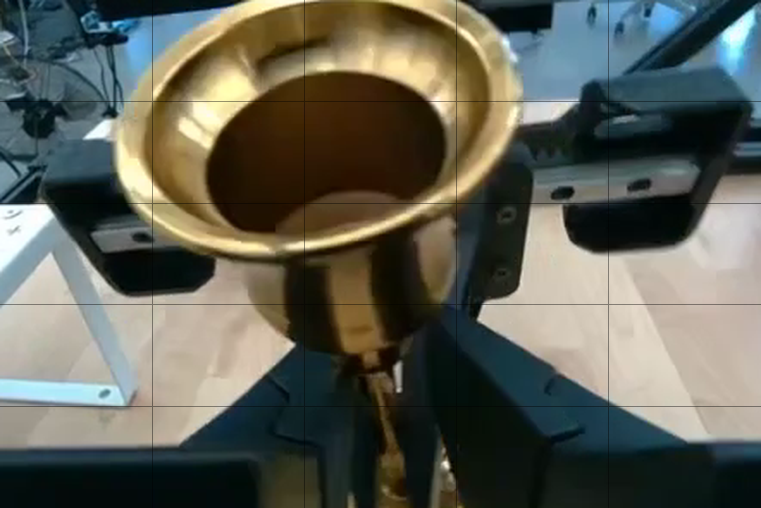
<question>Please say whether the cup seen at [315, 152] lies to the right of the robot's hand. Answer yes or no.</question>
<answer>No</answer>
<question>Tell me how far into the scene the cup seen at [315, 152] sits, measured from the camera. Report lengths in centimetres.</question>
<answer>8.9 cm</answer>
